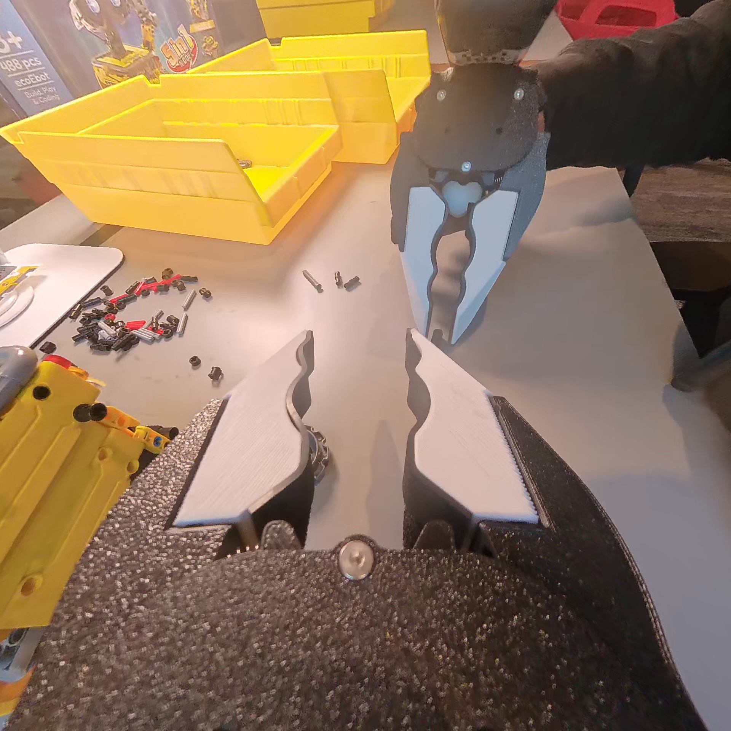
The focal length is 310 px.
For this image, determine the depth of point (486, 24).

roughly 120 mm

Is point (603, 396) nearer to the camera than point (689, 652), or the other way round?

point (689, 652)

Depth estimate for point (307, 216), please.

roughly 368 mm

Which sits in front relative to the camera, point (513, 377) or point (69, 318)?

point (513, 377)

